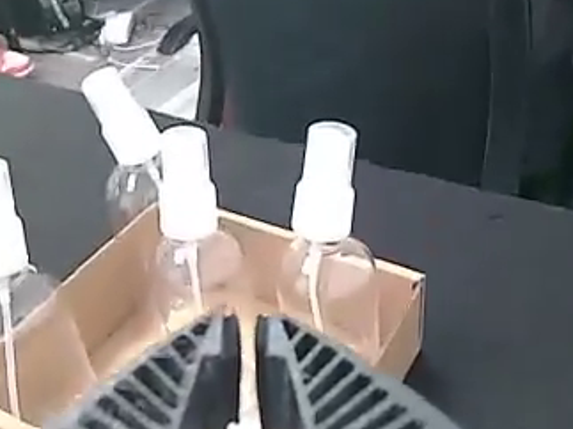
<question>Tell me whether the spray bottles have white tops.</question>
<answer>Yes, the spray bottles have white tops.</answer>
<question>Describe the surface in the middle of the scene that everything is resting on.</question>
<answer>a flat, dark grey or black tabletop</answer>
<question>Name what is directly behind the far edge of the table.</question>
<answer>a black chair</answer>
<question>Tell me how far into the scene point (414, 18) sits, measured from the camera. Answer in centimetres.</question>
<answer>64.0 cm</answer>
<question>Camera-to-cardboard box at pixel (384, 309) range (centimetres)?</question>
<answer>34.6 cm</answer>
